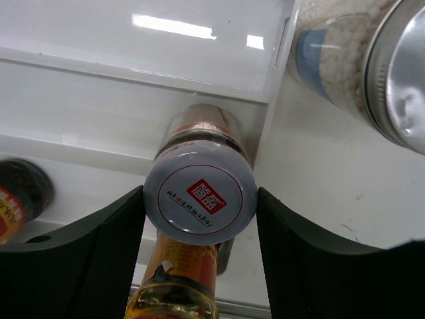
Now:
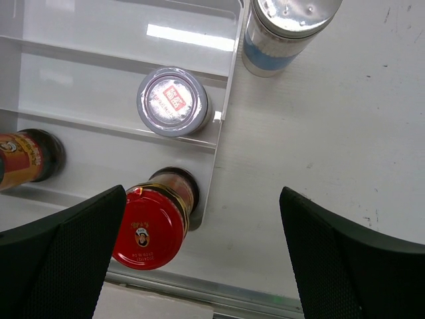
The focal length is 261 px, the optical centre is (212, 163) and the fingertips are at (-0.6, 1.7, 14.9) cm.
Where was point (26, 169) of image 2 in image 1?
[4, 232]
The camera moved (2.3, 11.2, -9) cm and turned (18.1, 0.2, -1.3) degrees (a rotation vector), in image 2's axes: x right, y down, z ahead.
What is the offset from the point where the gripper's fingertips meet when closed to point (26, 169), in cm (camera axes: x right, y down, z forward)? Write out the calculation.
Match in image 1: (4, 232)
Lens distortion: small
With the camera's turn undone = (4, 232) rotated by (-18.1, -0.2, 1.3) degrees = (-31, 326)
Shift in y = 326 − 169 = 157 px
Pixels from centre = 326 − 163 = 163 px
Depth = (focal length × move down − pixels from centre × move ahead) / shift = (261 × 11.2 − 163 × (-9)) / 157 = (2923.2 − (-1467)) / 157 = 4390.2 / 157 = 28.0 cm
Right of the camera ≈ -20.2 cm
Down from the camera ≈ 0.6 cm
From the fingertips = (right, down, depth) − fingertips = (-20.2, 0.6, 28.0) − (-0.6, 1.7, 14.9) = (-19.6, -1.1, 13.1) cm
Between the fingers? no
